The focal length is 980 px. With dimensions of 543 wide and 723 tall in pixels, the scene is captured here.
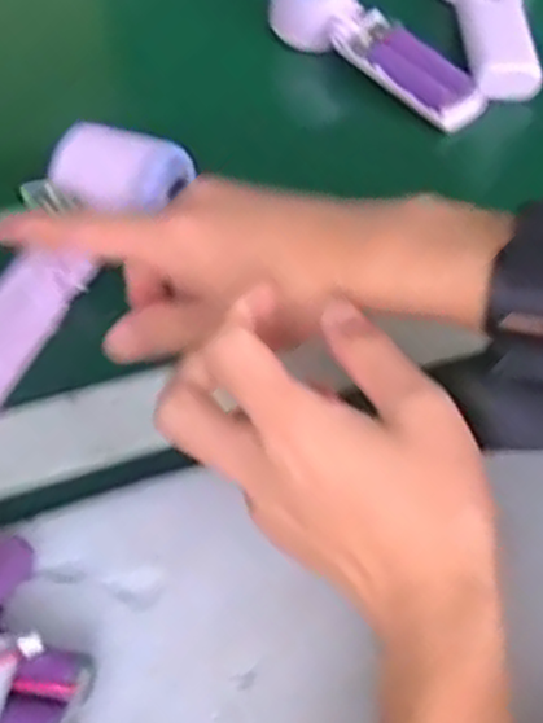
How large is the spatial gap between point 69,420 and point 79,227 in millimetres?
92

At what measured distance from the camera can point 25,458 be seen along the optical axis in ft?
1.388

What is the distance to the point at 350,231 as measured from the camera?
370 mm

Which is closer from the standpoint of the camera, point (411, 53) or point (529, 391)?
point (529, 391)

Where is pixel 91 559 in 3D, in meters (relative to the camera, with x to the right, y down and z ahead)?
(-0.068, 0.075, 0.381)

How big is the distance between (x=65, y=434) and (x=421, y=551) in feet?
0.606

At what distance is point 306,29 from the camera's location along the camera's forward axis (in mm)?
619

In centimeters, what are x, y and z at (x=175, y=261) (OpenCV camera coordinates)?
(-3.7, -3.9, 37.9)

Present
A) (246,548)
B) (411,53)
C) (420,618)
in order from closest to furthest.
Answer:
(420,618) → (246,548) → (411,53)

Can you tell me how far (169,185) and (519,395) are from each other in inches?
8.48

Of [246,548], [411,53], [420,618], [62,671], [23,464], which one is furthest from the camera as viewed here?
[411,53]

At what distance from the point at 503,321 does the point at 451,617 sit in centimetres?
10.7

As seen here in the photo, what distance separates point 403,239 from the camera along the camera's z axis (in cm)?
36.0

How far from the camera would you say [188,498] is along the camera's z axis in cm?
39.4

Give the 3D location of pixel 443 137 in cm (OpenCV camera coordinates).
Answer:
(10.5, -13.6, 58.5)

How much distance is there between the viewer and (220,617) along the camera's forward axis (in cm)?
36.6

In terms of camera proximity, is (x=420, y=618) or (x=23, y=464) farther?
(x=23, y=464)

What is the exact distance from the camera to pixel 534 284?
33.5 cm

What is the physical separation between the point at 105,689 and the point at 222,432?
0.326 ft

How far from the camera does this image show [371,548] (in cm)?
31.3

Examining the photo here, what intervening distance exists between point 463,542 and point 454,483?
1.8 cm

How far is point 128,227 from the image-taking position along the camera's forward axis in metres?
0.384
